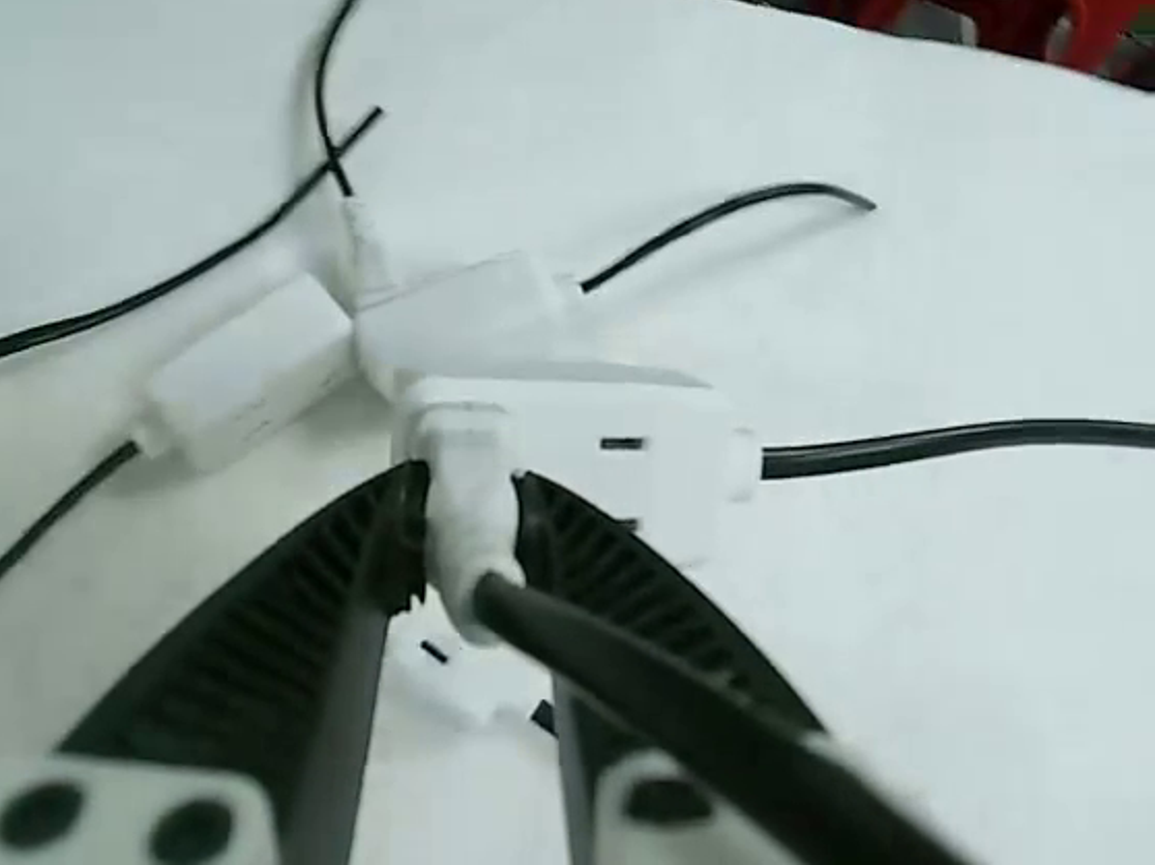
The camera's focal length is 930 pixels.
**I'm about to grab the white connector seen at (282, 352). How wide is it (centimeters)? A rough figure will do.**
3 centimeters

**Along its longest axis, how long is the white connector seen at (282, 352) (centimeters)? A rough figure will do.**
6 centimeters

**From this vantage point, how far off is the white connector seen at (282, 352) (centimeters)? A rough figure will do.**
24 centimeters

